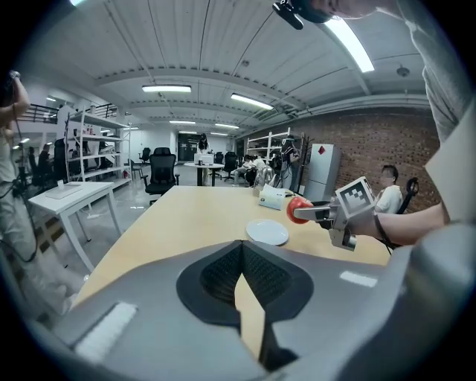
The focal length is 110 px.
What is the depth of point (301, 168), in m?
2.95
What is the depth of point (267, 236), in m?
0.35
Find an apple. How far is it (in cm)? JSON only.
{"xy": [291, 207], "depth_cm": 29.9}
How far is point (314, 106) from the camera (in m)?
2.49
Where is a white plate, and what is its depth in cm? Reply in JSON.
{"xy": [266, 233], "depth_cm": 37.0}
